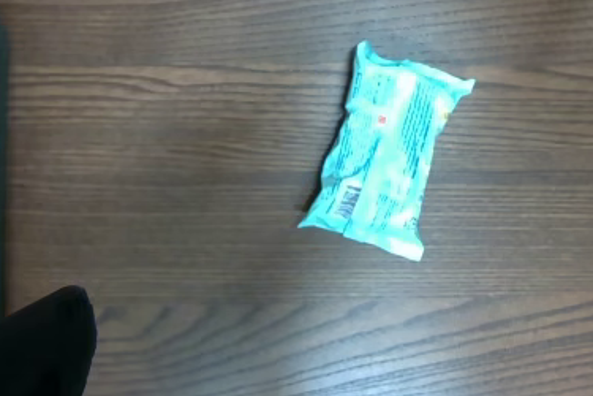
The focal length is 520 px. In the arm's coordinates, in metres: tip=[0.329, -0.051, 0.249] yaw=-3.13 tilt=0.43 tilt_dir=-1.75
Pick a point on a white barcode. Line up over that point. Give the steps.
White barcode: pixel (350, 195)
Going straight down, the gripper lands at: (319, 174)
Gap right in the image: about 0.020 m
Gap up in the image: about -0.013 m
Image right, in the arm's axes = (cos(yaw), sin(yaw)) = (cos(-3.13), sin(-3.13)) = (-1.000, -0.012)
Image up, in the arm's axes = (-sin(yaw), cos(yaw)) = (0.012, -1.000)
Move = gap right * image right + gap up * image up = 0.020 * (-1.000, -0.012) + (-0.013) * (0.012, -1.000) = (-0.020, 0.013) m
New position = tip + move = (0.329, -0.051) + (-0.020, 0.013) = (0.309, -0.038) m
Distance to move = sqrt((-0.020)^2 + 0.013^2) = 0.024 m
Already lined up (within 0.02 m)? 0.024 >= 0.02, so no
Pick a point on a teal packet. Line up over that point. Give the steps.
Teal packet: pixel (404, 99)
Going straight down, the gripper lands at: (319, 174)
Gap right in the image: about 0.053 m
Gap up in the image: about 0.048 m
Image right, in the arm's axes = (cos(yaw), sin(yaw)) = (cos(-3.13), sin(-3.13)) = (-1.000, -0.012)
Image up, in the arm's axes = (-sin(yaw), cos(yaw)) = (0.012, -1.000)
Move = gap right * image right + gap up * image up = 0.053 * (-1.000, -0.012) + 0.048 * (0.012, -1.000) = (-0.052, -0.049) m
New position = tip + move = (0.329, -0.051) + (-0.052, -0.049) = (0.277, -0.100) m
Distance to move = sqrt((-0.052)^2 + (-0.049)^2) = 0.071 m
Already lined up (within 0.02 m)? 0.071 >= 0.02, so no
